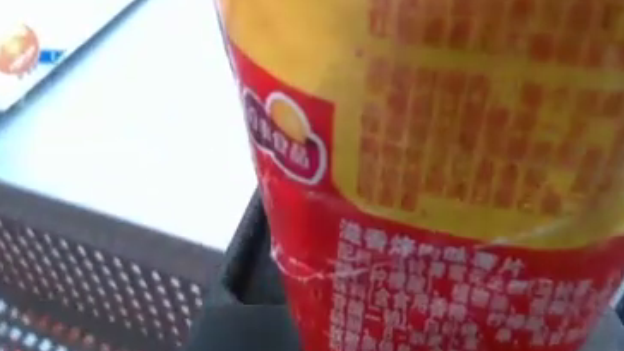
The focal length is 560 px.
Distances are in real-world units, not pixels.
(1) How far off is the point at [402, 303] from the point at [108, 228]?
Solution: ~25.9 centimeters
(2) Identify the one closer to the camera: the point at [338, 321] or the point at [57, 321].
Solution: the point at [338, 321]
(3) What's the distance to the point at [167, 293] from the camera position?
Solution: ~28.4 centimeters
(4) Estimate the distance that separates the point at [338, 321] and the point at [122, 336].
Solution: ~29.6 centimeters
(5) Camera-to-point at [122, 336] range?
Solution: ~32.8 centimeters
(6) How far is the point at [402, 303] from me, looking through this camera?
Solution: ~5.8 centimeters
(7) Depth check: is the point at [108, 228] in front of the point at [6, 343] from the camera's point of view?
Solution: yes
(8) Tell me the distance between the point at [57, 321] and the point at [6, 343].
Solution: ~3.1 centimeters
